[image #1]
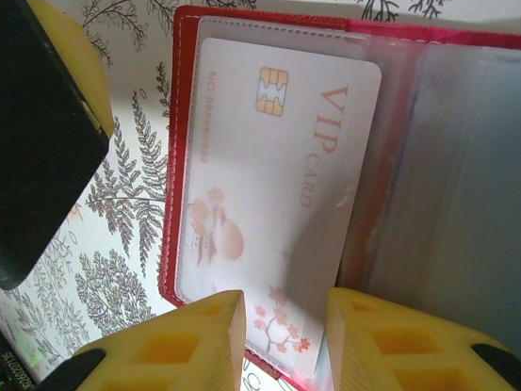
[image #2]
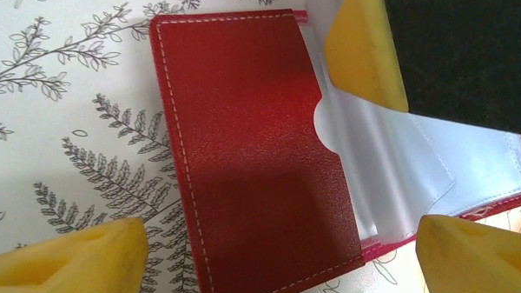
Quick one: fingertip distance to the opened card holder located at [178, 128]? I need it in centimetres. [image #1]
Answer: 7.1 centimeters
